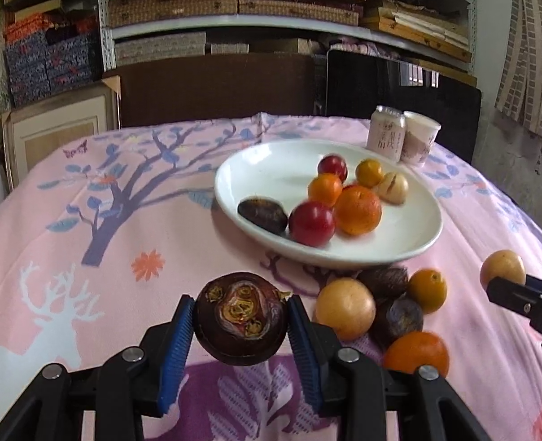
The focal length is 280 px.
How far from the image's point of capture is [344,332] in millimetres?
168

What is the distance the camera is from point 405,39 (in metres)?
1.030

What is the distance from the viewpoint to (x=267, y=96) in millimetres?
1094

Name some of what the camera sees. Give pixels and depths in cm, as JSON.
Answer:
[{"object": "dark purple round mangosteen", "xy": [241, 324], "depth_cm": 10.1}, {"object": "pink printed tablecloth", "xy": [73, 253], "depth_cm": 22.5}]

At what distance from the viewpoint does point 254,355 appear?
0.097m

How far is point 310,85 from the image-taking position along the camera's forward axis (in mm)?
1100

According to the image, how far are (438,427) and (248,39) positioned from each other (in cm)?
138.9

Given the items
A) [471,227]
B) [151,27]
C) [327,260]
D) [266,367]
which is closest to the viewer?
[266,367]

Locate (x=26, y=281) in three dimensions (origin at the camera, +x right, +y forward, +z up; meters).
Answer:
(-0.225, 0.177, -0.054)

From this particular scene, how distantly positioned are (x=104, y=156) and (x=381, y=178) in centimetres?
44.7

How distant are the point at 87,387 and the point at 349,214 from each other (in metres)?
0.238

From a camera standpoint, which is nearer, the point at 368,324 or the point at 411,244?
the point at 368,324

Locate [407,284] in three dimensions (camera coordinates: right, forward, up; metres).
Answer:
(0.106, 0.191, -0.048)

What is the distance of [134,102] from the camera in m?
0.977

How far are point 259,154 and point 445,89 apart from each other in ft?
4.284

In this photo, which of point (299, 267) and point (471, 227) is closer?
point (299, 267)

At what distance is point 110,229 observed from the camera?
261 mm

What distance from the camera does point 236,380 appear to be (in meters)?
0.151
